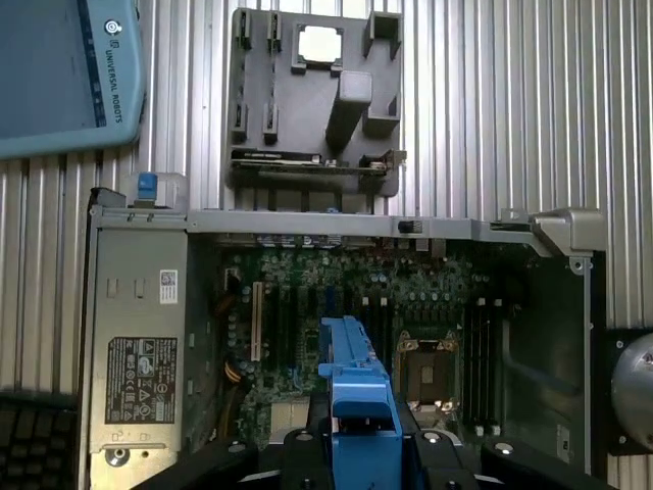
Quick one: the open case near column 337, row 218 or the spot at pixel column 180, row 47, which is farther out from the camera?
The spot at pixel column 180, row 47 sits farther back.
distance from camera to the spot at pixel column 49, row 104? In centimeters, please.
Maybe 43.5cm.
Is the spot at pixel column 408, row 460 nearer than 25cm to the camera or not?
yes
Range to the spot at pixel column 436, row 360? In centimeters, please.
46.8cm from the camera.
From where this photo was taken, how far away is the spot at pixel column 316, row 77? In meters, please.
It's about 0.478m away.
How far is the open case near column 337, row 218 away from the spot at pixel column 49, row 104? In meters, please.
About 0.361m, straight-line.
